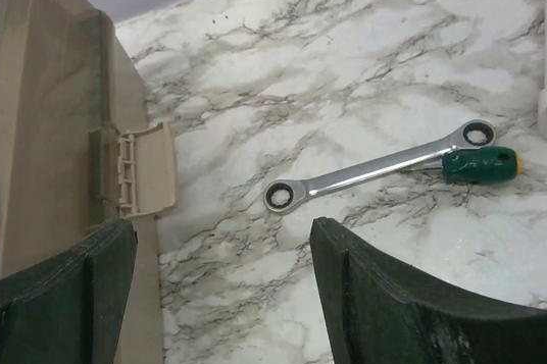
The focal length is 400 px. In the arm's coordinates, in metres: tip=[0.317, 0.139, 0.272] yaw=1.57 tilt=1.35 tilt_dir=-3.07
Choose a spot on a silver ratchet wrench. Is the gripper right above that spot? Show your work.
Silver ratchet wrench: pixel (285, 194)
Going straight down, the gripper lands at: (321, 318)
Offset right in the picture ~ -0.025 m
Offset up in the picture ~ 0.126 m
Picture right, in the arm's axes = (cos(yaw), sin(yaw)) = (cos(1.57), sin(1.57)) = (0.001, 1.000)
Picture up, in the arm's axes = (-sin(yaw), cos(yaw)) = (-1.000, 0.001)
Move = offset right * picture right + offset up * picture up = -0.025 * (0.001, 1.000) + 0.126 * (-1.000, 0.001) = (-0.126, -0.025) m
New position = tip + move = (0.317, 0.139) + (-0.126, -0.025) = (0.191, 0.114) m
Distance to move = sqrt((-0.126)**2 + (-0.025)**2) = 0.128 m
Lined up (within 0.02 m)? 0.128 >= 0.02, so no
